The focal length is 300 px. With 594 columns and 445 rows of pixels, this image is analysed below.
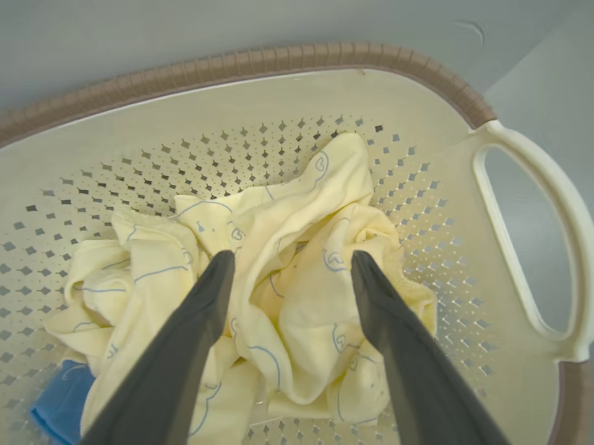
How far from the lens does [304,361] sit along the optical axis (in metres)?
0.194

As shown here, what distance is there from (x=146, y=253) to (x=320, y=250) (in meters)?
0.117

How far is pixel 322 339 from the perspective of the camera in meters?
0.191

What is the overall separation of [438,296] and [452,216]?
0.058 m

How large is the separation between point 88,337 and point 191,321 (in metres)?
0.162

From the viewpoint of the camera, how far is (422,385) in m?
0.063

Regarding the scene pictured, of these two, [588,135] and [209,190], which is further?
[588,135]

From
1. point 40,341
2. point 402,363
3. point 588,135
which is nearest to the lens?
point 402,363

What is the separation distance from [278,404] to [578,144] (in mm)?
432

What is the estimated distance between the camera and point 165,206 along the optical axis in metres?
0.236

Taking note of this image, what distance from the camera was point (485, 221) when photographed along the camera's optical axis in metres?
0.164

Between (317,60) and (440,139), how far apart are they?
81mm

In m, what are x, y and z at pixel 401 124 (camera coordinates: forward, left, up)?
(0.177, -0.062, 0.058)

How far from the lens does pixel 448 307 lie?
19.8cm

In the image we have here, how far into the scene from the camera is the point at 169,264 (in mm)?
203

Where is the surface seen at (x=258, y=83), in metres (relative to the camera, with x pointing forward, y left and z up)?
(0.156, 0.020, 0.072)

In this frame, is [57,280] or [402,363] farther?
[57,280]

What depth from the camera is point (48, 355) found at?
0.625 feet

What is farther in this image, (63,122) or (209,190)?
(209,190)

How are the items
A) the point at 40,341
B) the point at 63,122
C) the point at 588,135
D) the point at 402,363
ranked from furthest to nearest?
the point at 588,135, the point at 40,341, the point at 63,122, the point at 402,363

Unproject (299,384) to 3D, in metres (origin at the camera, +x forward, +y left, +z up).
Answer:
(0.199, -0.001, -0.107)

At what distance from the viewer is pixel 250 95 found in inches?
6.34

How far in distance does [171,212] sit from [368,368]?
0.186m
